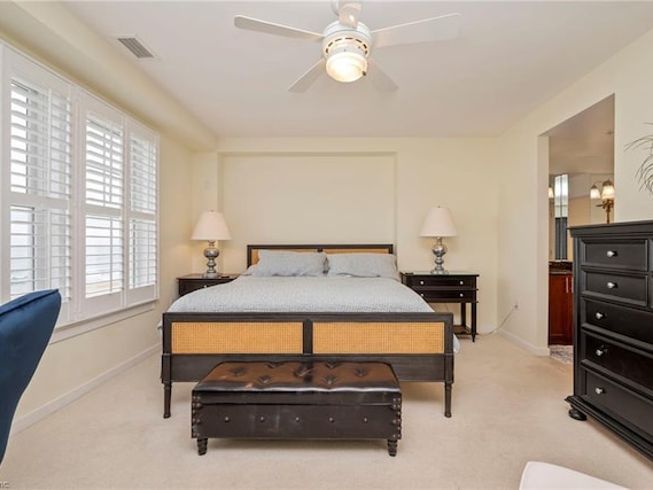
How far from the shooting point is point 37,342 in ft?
3.12

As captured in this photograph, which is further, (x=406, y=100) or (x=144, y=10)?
(x=406, y=100)

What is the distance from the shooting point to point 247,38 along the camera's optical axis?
245cm

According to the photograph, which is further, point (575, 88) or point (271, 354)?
point (575, 88)

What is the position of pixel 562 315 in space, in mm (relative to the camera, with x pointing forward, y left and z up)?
(3998, -2690, -794)

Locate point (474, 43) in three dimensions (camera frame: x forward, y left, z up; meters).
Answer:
(2.44, -1.02, 1.39)

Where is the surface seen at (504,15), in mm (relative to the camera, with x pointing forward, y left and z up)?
(2157, -1088, 1399)

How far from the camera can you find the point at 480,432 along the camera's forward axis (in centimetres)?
217

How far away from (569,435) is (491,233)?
3009 millimetres

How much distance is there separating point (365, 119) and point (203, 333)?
284 centimetres

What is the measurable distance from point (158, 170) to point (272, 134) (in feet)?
4.79

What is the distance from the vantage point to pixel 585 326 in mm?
2215

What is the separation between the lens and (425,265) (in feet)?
15.5

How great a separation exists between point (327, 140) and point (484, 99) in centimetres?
199

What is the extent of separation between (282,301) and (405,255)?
8.47 ft

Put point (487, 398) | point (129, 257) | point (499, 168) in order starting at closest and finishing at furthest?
point (487, 398)
point (129, 257)
point (499, 168)

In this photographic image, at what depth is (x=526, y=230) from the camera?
3931 millimetres

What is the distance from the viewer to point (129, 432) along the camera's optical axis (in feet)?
7.29

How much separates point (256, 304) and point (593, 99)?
314 centimetres

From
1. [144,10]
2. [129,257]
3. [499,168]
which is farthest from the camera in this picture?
[499,168]

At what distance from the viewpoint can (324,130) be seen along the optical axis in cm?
442

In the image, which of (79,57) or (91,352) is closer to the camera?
(79,57)

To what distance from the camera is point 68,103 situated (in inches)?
103
